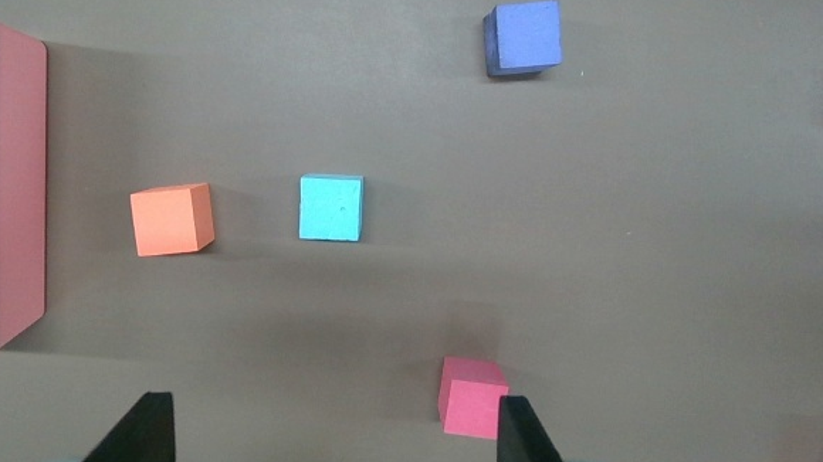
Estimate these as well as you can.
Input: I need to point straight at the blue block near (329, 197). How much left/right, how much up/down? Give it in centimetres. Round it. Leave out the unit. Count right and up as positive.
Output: [-3, 3]
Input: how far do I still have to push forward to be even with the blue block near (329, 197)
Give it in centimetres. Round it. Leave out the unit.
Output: 37
